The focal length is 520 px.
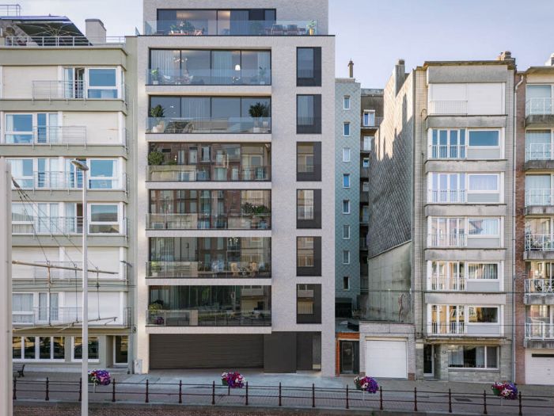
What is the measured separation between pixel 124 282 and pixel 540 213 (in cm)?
2298

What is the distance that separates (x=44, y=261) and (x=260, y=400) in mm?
14973

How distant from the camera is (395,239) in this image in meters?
33.2

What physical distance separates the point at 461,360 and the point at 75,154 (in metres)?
24.1

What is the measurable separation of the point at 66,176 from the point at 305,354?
1671 cm

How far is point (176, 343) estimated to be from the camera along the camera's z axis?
3016 centimetres

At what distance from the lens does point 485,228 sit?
1107 inches

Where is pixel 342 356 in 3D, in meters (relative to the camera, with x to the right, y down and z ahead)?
(3.64, 8.29, 29.15)

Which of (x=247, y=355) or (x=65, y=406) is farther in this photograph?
(x=247, y=355)

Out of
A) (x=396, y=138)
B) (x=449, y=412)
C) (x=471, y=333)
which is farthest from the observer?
(x=396, y=138)

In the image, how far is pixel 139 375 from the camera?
28.7 m

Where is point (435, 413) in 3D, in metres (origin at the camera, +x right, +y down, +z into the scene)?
(6.35, 8.21, 20.84)

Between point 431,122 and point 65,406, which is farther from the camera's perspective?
point 431,122

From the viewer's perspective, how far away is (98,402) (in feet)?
70.2

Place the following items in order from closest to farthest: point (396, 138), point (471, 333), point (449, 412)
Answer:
point (449, 412), point (471, 333), point (396, 138)

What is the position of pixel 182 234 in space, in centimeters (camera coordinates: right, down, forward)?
(-525, 150, 2932)

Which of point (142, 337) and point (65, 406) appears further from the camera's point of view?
point (142, 337)

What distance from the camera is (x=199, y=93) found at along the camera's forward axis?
98.3 ft

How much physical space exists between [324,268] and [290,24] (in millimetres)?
14206

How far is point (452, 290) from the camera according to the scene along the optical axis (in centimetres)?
2797

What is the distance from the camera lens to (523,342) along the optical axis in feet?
90.2

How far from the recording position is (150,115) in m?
30.3

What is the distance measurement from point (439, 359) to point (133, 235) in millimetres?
18318
